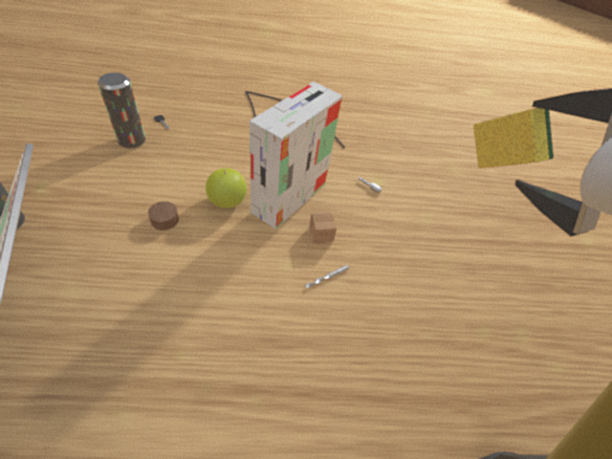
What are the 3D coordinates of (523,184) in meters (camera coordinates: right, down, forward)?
(0.257, -0.054, 0.440)

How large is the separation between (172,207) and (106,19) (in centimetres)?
80.6

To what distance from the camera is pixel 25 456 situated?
40.7 centimetres

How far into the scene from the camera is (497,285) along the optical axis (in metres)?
0.619

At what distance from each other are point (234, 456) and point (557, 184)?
81.5 cm

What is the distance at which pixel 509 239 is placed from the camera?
688 mm

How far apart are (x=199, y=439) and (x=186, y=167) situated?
47.5 centimetres

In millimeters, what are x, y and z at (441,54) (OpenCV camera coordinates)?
(421, -546, 1161)

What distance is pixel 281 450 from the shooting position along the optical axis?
1.430 feet

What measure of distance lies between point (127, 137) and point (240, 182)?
0.858 ft

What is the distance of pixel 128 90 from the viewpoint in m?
0.657

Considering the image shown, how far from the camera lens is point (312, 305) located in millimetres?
560

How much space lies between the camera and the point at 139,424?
0.438m

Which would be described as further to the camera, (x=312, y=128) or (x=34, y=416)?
(x=312, y=128)

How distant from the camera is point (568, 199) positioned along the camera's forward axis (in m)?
0.398

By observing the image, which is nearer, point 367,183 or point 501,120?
point 501,120

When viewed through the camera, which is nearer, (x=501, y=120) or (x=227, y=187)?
(x=501, y=120)

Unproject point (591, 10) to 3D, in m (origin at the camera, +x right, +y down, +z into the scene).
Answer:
(1.188, -0.914, 1.553)

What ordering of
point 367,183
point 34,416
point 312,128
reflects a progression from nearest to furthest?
1. point 34,416
2. point 312,128
3. point 367,183

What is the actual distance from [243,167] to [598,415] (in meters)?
0.629

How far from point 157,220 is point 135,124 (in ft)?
0.737

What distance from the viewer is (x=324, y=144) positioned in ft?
2.059

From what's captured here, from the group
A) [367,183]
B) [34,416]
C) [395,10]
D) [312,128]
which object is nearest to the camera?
[34,416]
